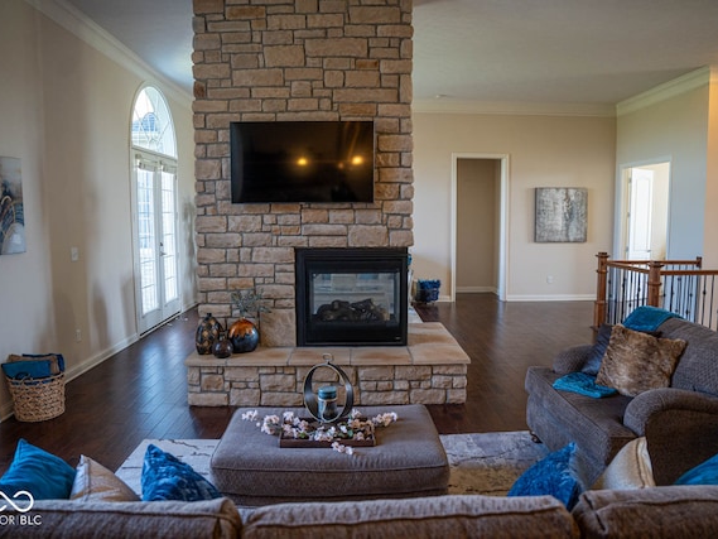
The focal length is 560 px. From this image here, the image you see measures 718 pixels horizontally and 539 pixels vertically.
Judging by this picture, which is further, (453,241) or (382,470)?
(453,241)

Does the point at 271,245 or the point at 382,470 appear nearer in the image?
the point at 382,470

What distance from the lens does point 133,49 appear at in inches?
234

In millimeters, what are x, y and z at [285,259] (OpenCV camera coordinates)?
(-586, -81, 4465)

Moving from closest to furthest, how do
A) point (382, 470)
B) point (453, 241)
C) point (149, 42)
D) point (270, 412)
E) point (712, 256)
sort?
point (382, 470)
point (270, 412)
point (149, 42)
point (712, 256)
point (453, 241)

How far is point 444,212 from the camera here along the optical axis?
28.6ft

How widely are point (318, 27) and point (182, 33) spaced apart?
5.98 ft

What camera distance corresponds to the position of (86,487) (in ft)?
4.67

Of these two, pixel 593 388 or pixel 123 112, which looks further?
pixel 123 112

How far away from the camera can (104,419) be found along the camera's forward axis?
3.95 meters

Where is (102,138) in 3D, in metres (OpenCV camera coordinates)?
(-2.53, -1.30, 5.52)

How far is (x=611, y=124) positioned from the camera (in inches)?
353

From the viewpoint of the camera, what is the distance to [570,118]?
29.2 ft

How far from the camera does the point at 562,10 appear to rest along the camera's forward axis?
483 centimetres

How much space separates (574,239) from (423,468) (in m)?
7.48

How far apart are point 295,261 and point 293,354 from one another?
733mm

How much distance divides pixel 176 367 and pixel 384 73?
10.7 ft

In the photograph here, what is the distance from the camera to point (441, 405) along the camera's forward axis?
422 centimetres

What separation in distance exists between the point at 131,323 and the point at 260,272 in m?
2.57

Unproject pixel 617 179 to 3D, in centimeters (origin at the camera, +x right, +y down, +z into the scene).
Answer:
(419, -145, 894)

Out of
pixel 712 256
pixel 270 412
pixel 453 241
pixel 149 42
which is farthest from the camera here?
pixel 453 241

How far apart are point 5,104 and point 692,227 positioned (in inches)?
294

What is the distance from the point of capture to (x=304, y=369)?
13.8 feet
